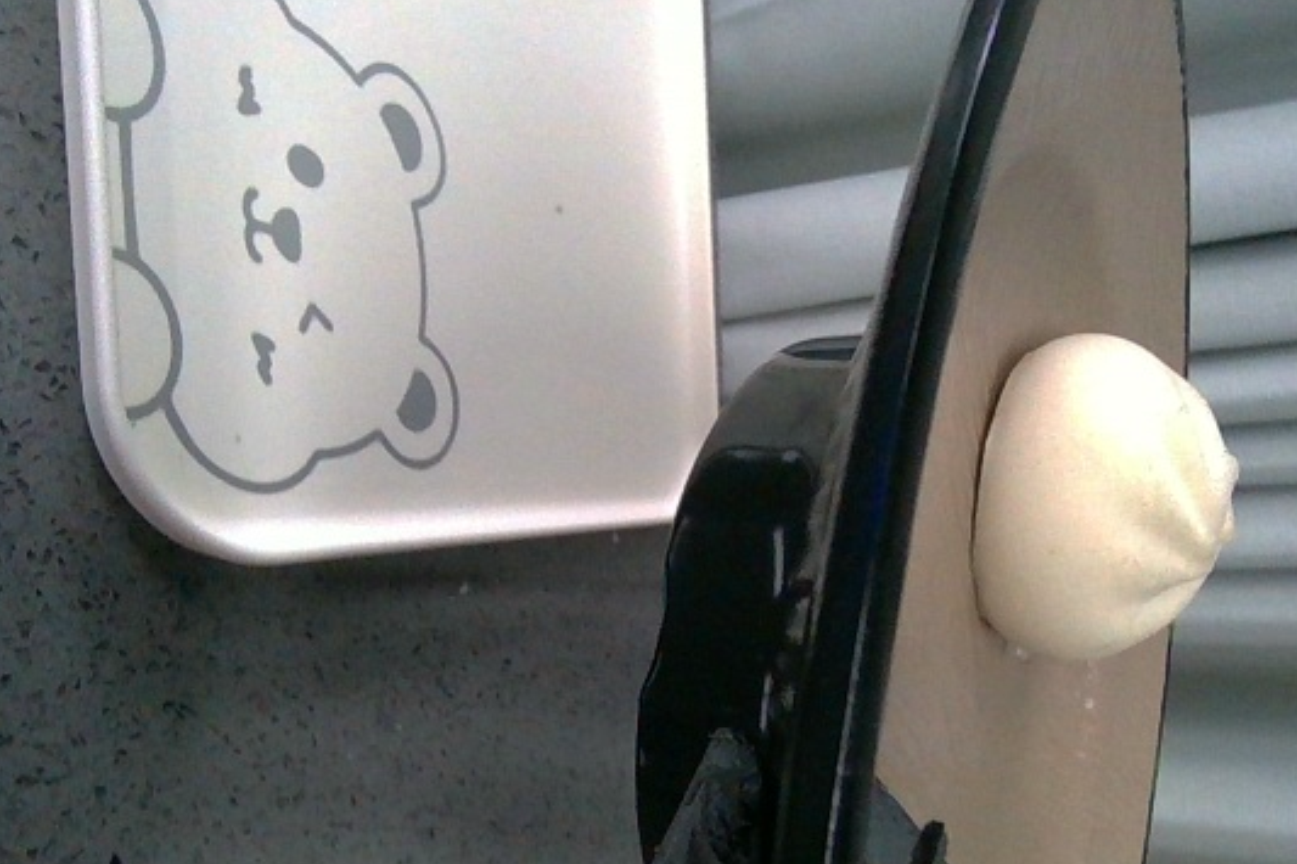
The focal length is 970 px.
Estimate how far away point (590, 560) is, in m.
0.35
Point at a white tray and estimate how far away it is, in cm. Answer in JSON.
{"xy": [395, 186], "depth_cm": 24.9}
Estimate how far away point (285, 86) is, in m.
0.21
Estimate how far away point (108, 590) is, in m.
0.18
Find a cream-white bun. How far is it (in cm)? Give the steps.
Location: (1108, 470)
Edge pixels: (1090, 659), (1122, 339)
Size in the image = √((1122 - 1090)² + (659 - 339)²) = 322 px
Real size ≈ 5.4 cm
Depth = focal length · real size / size in the image = 970 · 5.4 / 322 = 16.3 cm
